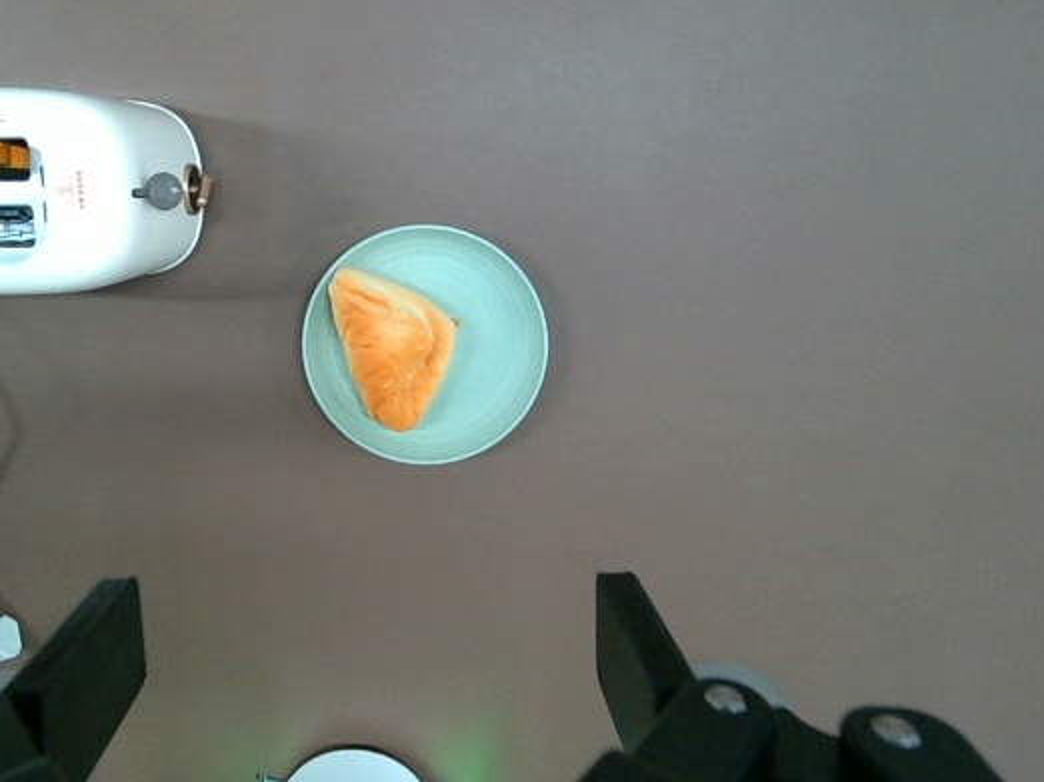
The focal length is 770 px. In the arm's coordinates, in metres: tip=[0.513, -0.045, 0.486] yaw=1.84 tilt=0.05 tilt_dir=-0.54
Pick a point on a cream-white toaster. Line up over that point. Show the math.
Cream-white toaster: pixel (99, 233)
Spot straight below the gripper: (438, 272)
Offset right in the image ≈ -0.207 m
Offset up in the image ≈ 0.047 m
Image right, in the arm's axes = (cos(yaw), sin(yaw)) = (cos(1.84), sin(1.84)) = (-0.266, 0.964)
Image up, in the arm's axes = (-sin(yaw), cos(yaw)) = (-0.964, -0.266)
Move = offset right × image right + offset up × image up = -0.207 × (-0.266, 0.964) + 0.047 × (-0.964, -0.266) = (0.010, -0.212) m
Goal = tip + move = (0.513, -0.045) + (0.010, -0.212) = (0.523, -0.257) m
Length of the move = √(0.010² + (-0.212)²) = 0.212 m
Already lined up (within 0.02 m)? 0.212 ≥ 0.02, so no
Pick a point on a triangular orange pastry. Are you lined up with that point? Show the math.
Triangular orange pastry: pixel (393, 347)
Spot straight below the gripper: (438, 272)
Offset right in the image ≈ -0.035 m
Offset up in the image ≈ -0.053 m
Image right, in the arm's axes = (cos(yaw), sin(yaw)) = (cos(1.84), sin(1.84)) = (-0.266, 0.964)
Image up, in the arm's axes = (-sin(yaw), cos(yaw)) = (-0.964, -0.266)
Move = offset right × image right + offset up × image up = -0.035 × (-0.266, 0.964) + (-0.053) × (-0.964, -0.266) = (0.060, -0.020) m
Goal = tip + move = (0.513, -0.045) + (0.060, -0.020) = (0.573, -0.065) m
Length of the move = √(0.060² + (-0.020)²) = 0.063 m
Lined up (within 0.02 m)? 0.063 ≥ 0.02, so no
